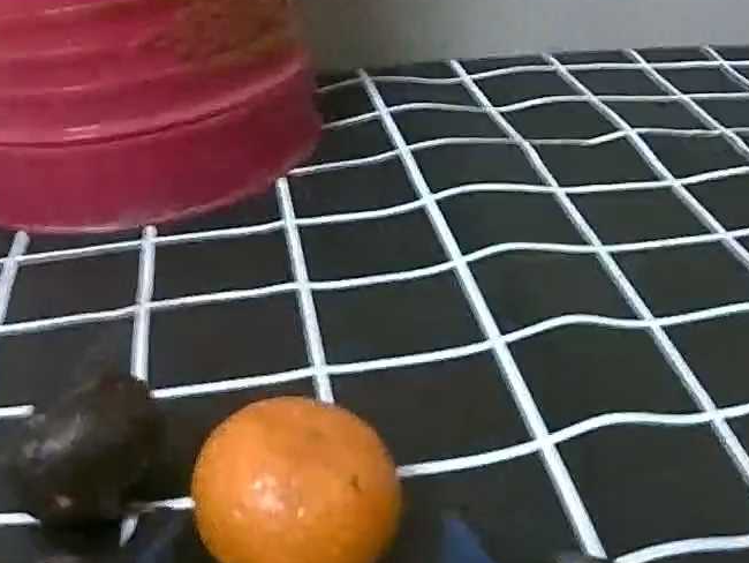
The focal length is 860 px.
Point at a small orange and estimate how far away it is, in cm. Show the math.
Position in the image: (297, 501)
Opposite edges: (197, 518), (398, 480)
Apparent span = √((398 - 197)² + (518 - 480)²) = 205 px
Real span ≈ 3.6 cm
Distance = focal length · real span / apparent span = 860 · 3.6 / 205 = 15.1 cm
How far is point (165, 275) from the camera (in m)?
0.257
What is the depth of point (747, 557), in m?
0.154
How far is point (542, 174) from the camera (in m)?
0.293
